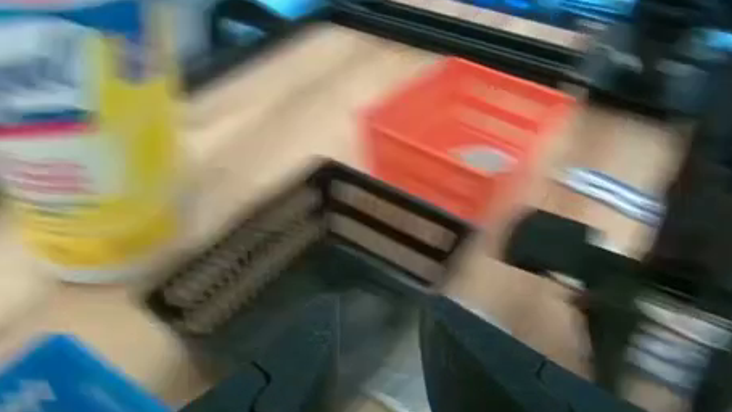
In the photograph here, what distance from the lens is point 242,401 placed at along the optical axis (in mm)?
61

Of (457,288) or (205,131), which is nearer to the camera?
(457,288)

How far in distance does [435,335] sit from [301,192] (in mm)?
246

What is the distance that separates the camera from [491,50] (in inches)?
24.72

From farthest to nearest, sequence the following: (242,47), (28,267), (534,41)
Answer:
(534,41), (242,47), (28,267)

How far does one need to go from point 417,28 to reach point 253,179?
1.151 ft

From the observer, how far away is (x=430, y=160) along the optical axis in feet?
1.219

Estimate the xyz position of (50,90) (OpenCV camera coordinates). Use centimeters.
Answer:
(-14.5, -5.3, 23.2)

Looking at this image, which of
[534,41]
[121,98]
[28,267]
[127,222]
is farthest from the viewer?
[534,41]

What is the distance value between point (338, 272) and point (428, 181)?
9.7 cm

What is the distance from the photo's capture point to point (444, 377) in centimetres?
8.9

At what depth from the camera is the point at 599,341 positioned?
9.72 inches

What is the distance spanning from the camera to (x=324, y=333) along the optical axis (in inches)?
3.28

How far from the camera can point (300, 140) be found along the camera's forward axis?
467 mm

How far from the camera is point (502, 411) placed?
67 mm

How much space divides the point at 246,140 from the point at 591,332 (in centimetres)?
31.9

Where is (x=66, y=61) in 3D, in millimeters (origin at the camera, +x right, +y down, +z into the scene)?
(-134, -64, 227)

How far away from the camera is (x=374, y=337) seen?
30.7 centimetres

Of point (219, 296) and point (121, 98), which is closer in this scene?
point (121, 98)

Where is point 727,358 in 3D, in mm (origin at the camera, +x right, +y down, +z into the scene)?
(159, 67, 234)

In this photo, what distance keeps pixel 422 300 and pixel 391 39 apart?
430 millimetres

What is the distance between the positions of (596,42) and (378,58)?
0.232 m

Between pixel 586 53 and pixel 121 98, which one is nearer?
pixel 121 98
